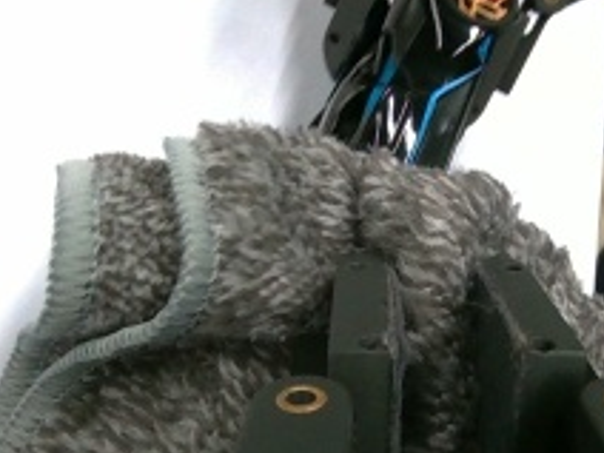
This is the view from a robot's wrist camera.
(1) Taking the grey cloth @ (240, 289) as the closer one, how much farther is the spot at (274, 106) (mm)?
Solution: 119
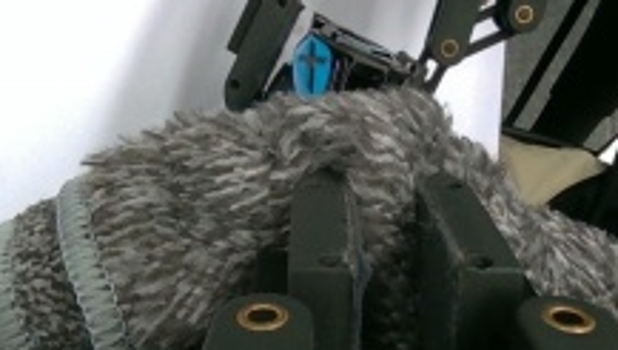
(2) Taking the spot at (234, 89) as the closer one, how much farther is the spot at (15, 103) (mm)?
Solution: 65
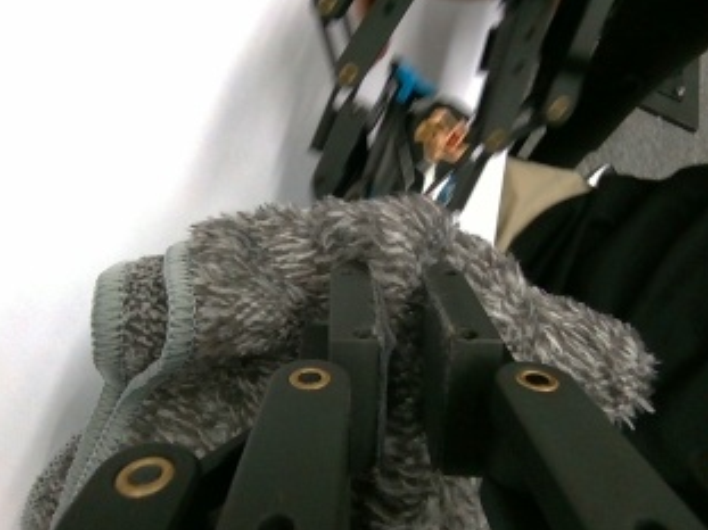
(3) Taking the spot at (80, 406) as the closer one, how much farther is the spot at (700, 110) (mm)?
Solution: 1134
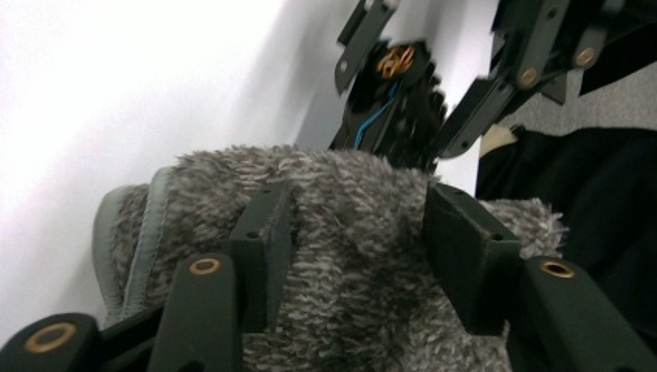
(4) Taking the spot at (504, 251) as the closer one, how much farther is the spot at (453, 149) (mm)?
Solution: 82
